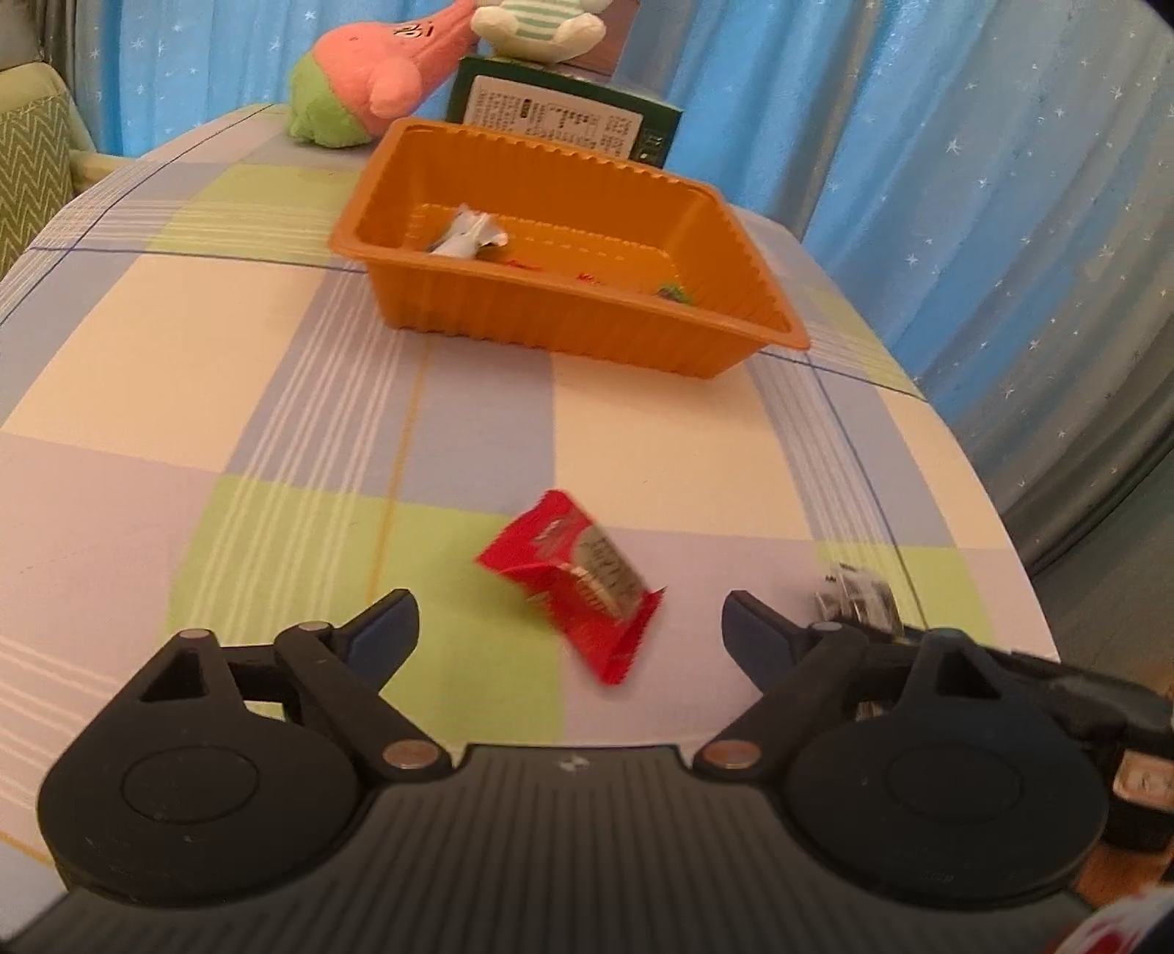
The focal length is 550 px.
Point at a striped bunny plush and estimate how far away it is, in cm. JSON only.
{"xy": [535, 26], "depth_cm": 36.2}
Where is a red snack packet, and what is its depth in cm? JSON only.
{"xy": [573, 579], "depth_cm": 18.1}
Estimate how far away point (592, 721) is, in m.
0.181
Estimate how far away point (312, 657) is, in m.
0.081
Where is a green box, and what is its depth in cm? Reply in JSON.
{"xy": [565, 122], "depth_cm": 41.1}
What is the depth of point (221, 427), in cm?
21.2
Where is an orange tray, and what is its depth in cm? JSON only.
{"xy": [565, 323], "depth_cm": 29.0}
